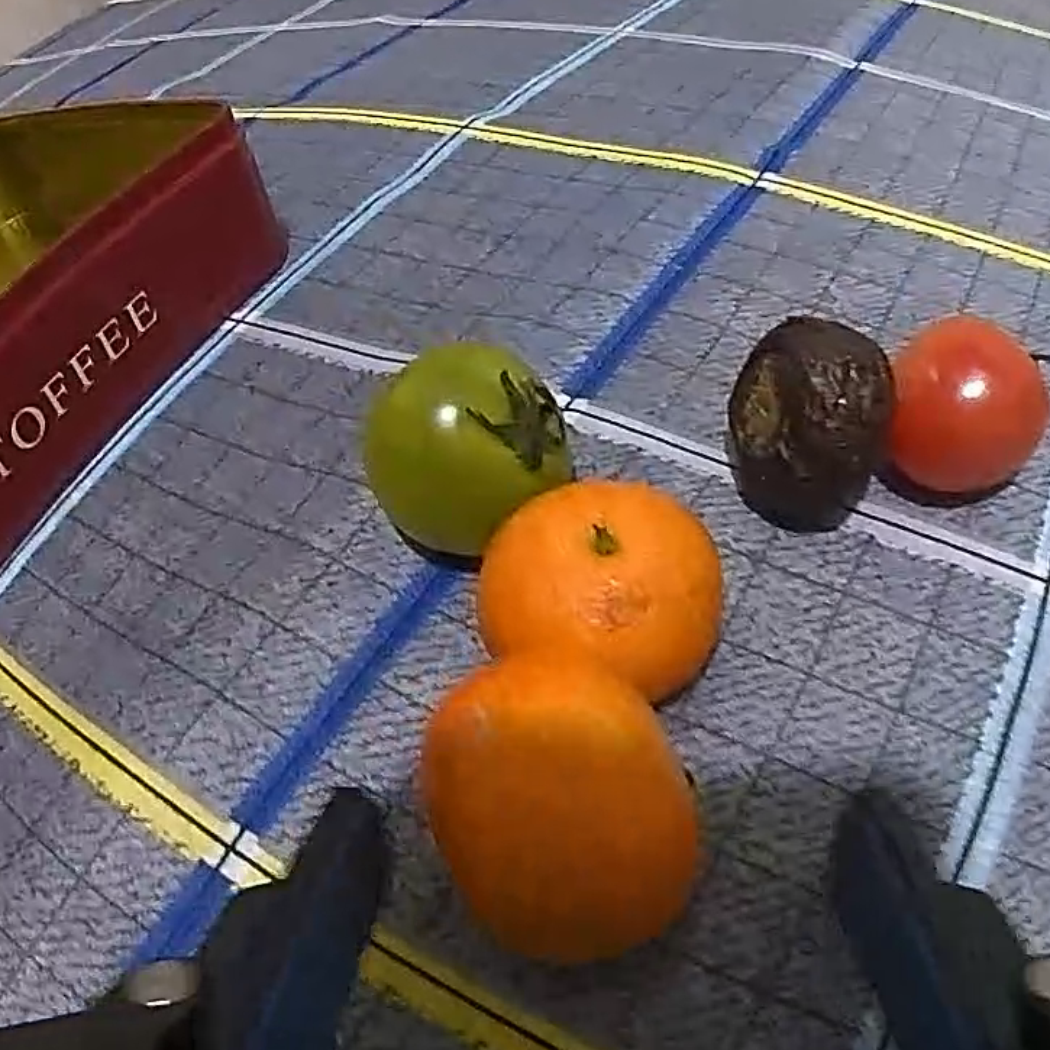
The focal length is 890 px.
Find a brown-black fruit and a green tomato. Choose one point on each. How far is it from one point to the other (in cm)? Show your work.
Brown-black fruit: at (807, 423), depth: about 14.3 cm
Green tomato: at (456, 449), depth: about 14.2 cm
Difference in the image plane: about 5.8 cm
Depth difference = 14.3 - 14.2 = 0.1 cm
Straight-line distance = sqrt(difference in the image plane^2 + depth difference^2) = sqrt(5.8^2 + 0.1^2) = 5.8 cm
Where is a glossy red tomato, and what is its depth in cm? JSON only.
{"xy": [971, 406], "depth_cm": 14.5}
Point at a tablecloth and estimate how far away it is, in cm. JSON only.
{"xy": [905, 145], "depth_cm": 24.8}
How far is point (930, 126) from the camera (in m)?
0.256
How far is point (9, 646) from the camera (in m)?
0.162
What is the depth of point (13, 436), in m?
0.169
